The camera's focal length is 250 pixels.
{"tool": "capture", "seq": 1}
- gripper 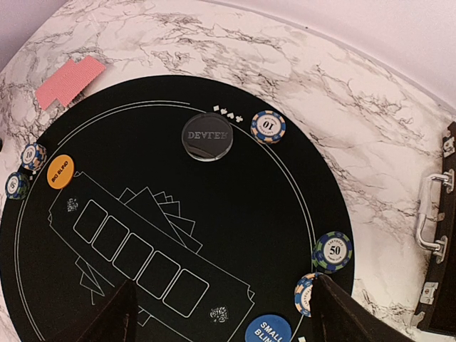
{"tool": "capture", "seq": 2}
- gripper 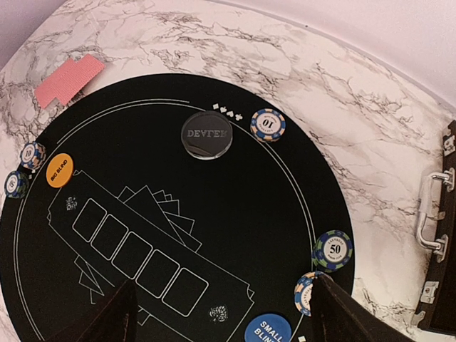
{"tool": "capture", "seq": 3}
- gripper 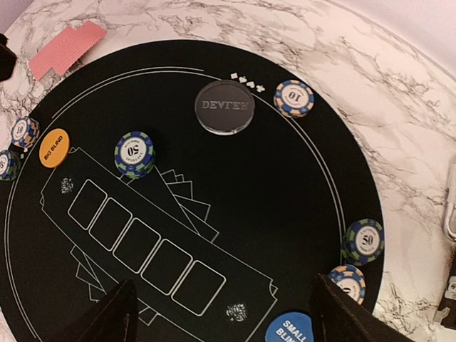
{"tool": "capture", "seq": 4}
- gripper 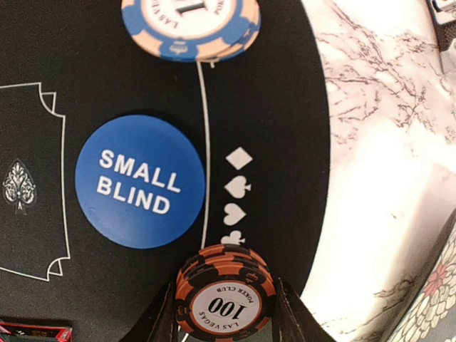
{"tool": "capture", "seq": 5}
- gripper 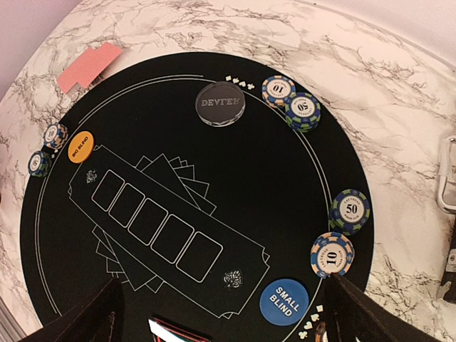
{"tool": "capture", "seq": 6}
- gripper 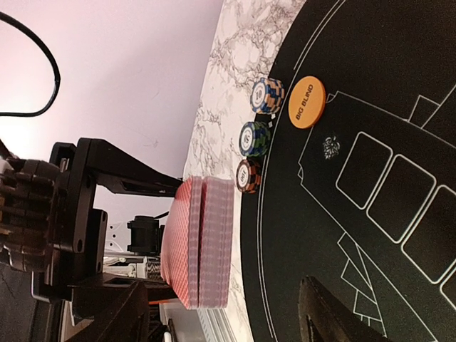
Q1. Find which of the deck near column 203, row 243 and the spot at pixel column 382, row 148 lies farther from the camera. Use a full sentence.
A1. As for the deck near column 203, row 243 and the spot at pixel column 382, row 148, the farther away is the spot at pixel column 382, row 148.

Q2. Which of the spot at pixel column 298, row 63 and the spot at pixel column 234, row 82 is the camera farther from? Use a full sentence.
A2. Of the spot at pixel column 298, row 63 and the spot at pixel column 234, row 82, the one farther from the camera is the spot at pixel column 234, row 82.

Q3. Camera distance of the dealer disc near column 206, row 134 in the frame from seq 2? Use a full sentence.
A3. The range from the camera to the dealer disc near column 206, row 134 in the frame from seq 2 is 28.2 centimeters.

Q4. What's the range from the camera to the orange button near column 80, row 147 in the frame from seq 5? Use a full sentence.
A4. The orange button near column 80, row 147 in the frame from seq 5 appears at a camera distance of 31.0 centimeters.

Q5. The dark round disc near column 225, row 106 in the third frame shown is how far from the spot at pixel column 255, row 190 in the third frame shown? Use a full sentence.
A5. Taking depth into account, the spot at pixel column 255, row 190 in the third frame shown and the dark round disc near column 225, row 106 in the third frame shown are 8.8 centimeters apart.

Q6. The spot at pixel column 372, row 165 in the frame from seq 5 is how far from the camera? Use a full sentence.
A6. Measured from the camera, the spot at pixel column 372, row 165 in the frame from seq 5 is 24.2 centimeters away.

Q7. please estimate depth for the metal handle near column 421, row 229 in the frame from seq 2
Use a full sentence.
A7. The metal handle near column 421, row 229 in the frame from seq 2 lies at roughly 23.0 centimeters from the camera.

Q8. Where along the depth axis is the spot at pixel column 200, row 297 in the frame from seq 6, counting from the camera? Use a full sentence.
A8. Measured from the camera, the spot at pixel column 200, row 297 in the frame from seq 6 is 9.8 centimeters away.

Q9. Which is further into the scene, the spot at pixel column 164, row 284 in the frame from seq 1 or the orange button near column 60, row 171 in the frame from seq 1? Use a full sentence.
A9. Ranking the spot at pixel column 164, row 284 in the frame from seq 1 and the orange button near column 60, row 171 in the frame from seq 1 by depth, the farther comes out as the orange button near column 60, row 171 in the frame from seq 1.

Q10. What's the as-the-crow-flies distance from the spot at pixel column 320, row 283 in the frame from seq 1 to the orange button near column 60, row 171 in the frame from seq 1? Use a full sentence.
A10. The distance from the spot at pixel column 320, row 283 in the frame from seq 1 to the orange button near column 60, row 171 in the frame from seq 1 is 32.7 centimeters.

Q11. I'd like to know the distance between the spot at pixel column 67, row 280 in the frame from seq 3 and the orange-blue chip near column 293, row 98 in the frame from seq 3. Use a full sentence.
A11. As the crow flies, the spot at pixel column 67, row 280 in the frame from seq 3 to the orange-blue chip near column 293, row 98 in the frame from seq 3 is 30.5 centimeters.

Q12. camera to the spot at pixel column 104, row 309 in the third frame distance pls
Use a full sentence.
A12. The camera sees the spot at pixel column 104, row 309 in the third frame at a depth of 6.7 centimeters.

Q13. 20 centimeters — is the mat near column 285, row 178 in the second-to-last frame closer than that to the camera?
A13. no

